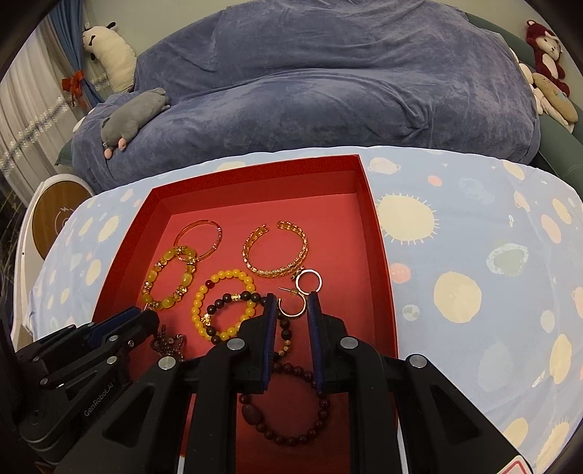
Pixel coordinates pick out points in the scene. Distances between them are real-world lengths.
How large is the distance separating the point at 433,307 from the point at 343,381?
4.80 inches

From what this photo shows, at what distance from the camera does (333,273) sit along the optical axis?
0.591 ft

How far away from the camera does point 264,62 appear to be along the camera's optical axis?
0.79m

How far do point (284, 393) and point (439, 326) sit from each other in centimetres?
12.3

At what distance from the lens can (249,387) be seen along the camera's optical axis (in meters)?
0.07

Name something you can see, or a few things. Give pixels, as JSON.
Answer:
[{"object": "ring", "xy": [309, 280]}]

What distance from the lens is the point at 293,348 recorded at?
151mm

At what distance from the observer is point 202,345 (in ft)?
0.53

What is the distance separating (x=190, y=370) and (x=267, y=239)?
0.508 feet

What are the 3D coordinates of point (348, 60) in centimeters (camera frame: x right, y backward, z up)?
(24.1, -71.0, 79.7)

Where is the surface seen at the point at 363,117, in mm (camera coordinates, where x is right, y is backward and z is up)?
(215, -587, 392)

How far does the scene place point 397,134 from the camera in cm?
60.5

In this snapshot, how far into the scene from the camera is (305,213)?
0.22 meters

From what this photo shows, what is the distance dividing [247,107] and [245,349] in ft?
2.51

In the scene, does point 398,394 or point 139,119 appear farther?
point 139,119

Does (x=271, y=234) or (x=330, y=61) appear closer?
(x=271, y=234)

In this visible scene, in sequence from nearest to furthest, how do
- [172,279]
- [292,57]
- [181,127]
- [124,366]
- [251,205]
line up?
[124,366] → [172,279] → [251,205] → [181,127] → [292,57]

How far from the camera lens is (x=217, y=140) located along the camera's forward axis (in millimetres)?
683
